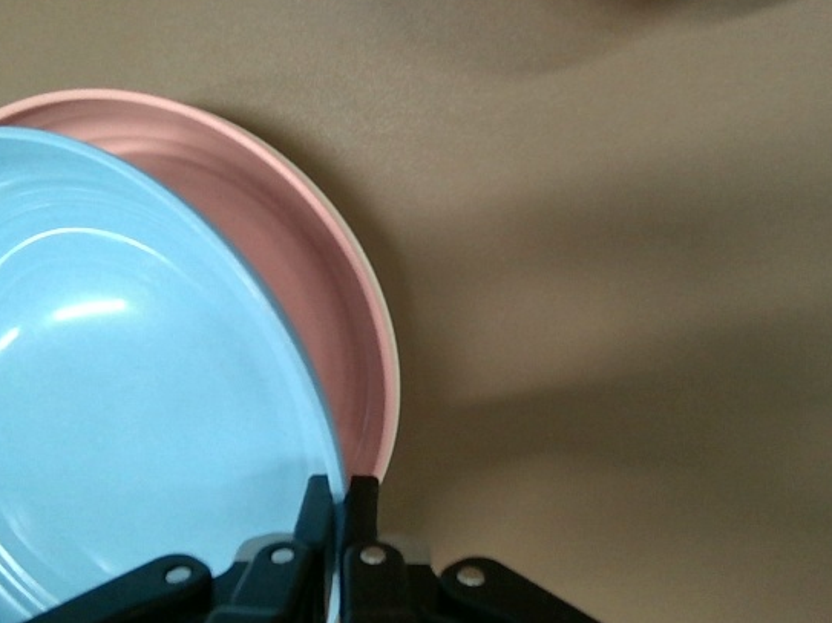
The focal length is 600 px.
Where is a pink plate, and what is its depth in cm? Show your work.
Pixel: (305, 265)
Opposite edges: (70, 90), (398, 392)
Size in pixels = √((398 − 70)² + (392 − 90)²) = 446 px
Physical size ≈ 14.8 cm
Distance from the camera = focal length × physical size / size in pixels = 600 × 14.8 / 446 = 19.9 cm
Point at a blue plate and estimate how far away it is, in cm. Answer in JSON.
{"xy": [89, 386], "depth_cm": 17.6}
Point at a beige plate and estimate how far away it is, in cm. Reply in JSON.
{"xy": [374, 296], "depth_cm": 19.7}
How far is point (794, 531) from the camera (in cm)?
21.5
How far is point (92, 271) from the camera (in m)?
0.166
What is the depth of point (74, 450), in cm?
18.1
